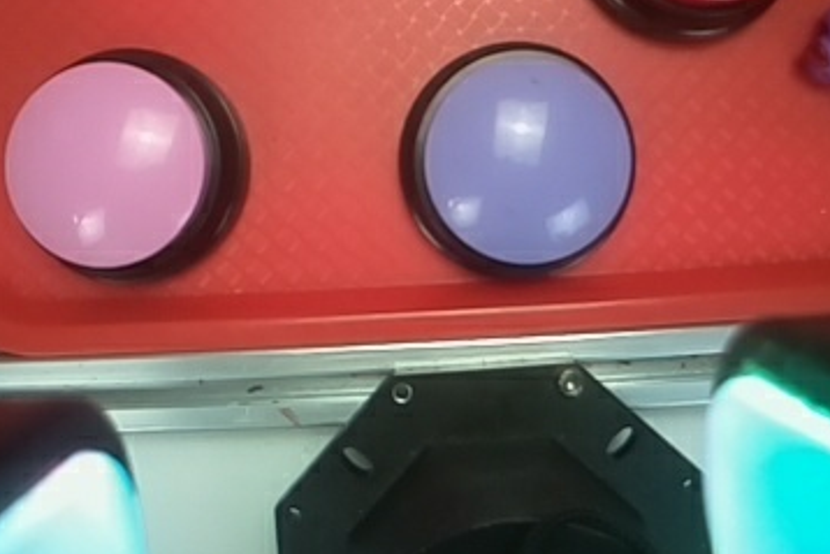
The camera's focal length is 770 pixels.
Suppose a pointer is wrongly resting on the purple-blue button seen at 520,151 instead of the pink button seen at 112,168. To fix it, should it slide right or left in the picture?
left

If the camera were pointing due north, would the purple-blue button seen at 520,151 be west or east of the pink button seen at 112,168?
east

